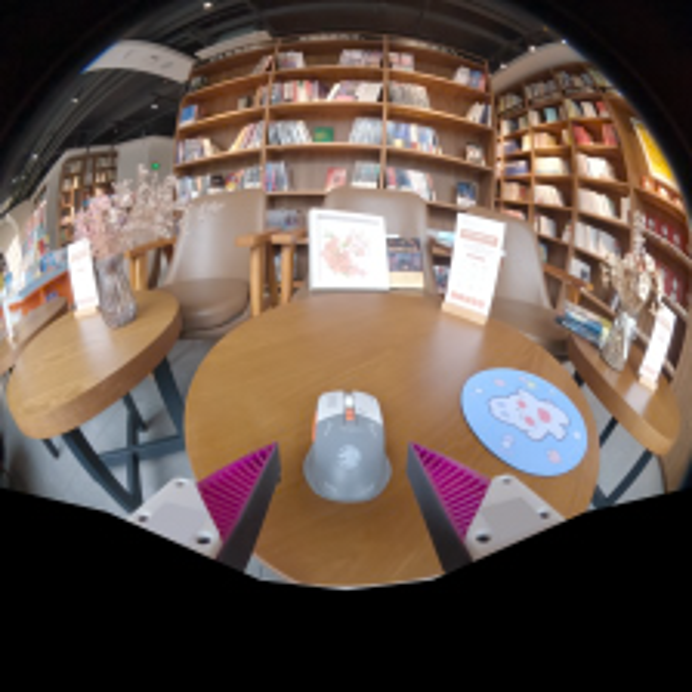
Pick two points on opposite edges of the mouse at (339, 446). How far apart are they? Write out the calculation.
Real size ~ 5.5 cm
Endpoints: (313, 446), (384, 446)
Size in pixels = 384 - 313 = 71 px
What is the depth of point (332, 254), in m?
0.905
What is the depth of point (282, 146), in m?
1.495
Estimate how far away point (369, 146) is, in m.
1.488
